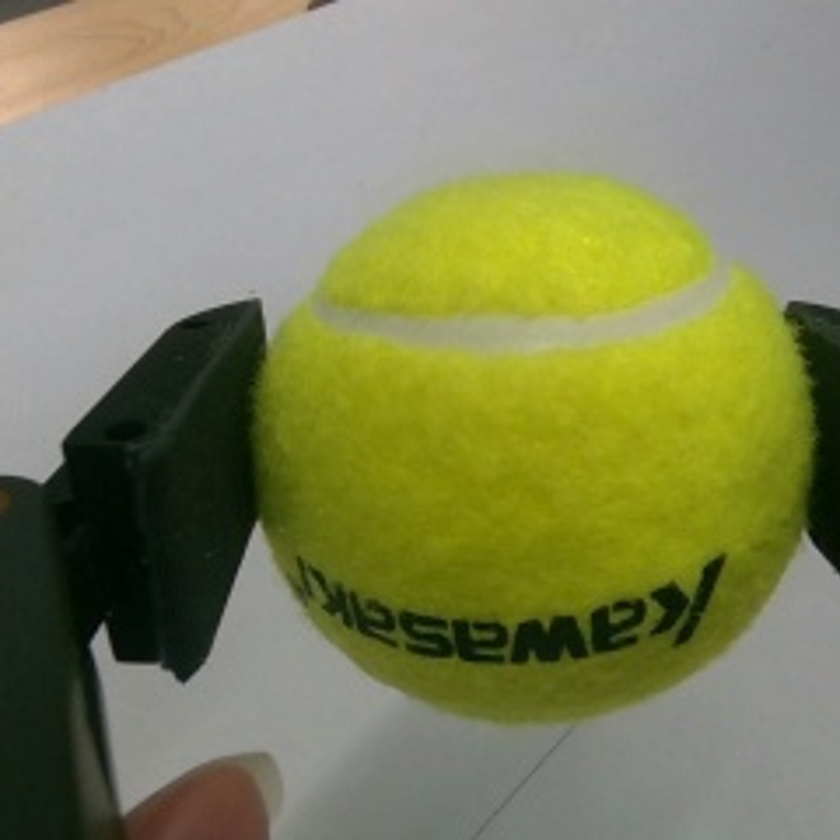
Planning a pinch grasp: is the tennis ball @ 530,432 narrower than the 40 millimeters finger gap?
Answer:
No
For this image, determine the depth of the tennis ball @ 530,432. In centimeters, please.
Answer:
The tennis ball @ 530,432 sits about 7.8 centimeters away.
